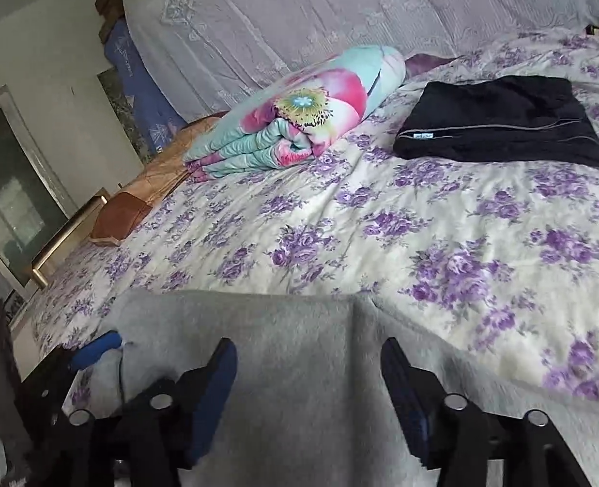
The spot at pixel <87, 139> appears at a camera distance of 1325 millimetres.
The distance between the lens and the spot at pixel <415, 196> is 291 millimetres.
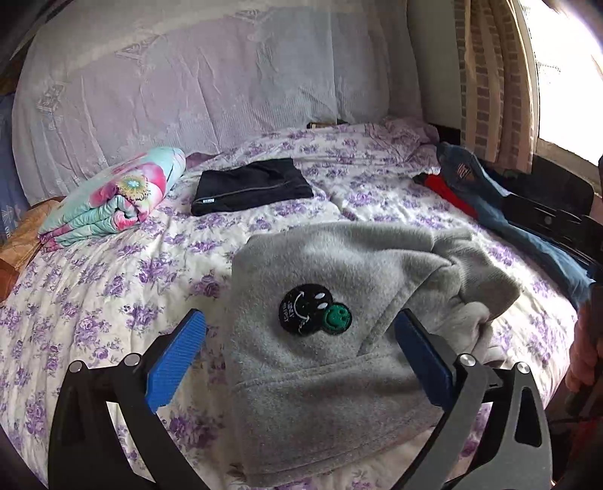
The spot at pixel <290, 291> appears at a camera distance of 163 millimetres.
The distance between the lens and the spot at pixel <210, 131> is 736 millimetres.
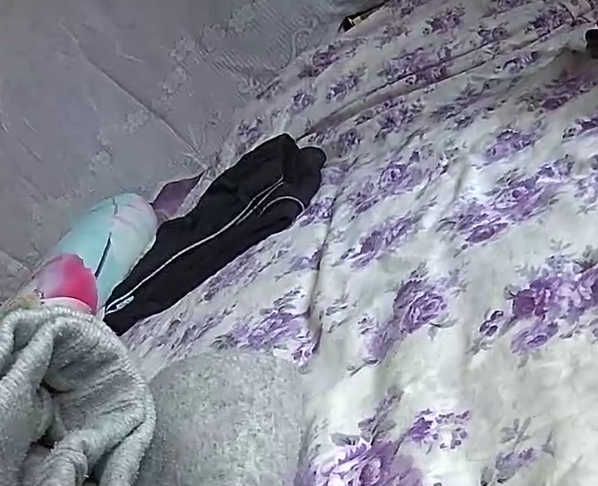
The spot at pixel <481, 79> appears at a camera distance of 527 millimetres.
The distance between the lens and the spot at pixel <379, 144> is 557 millimetres.
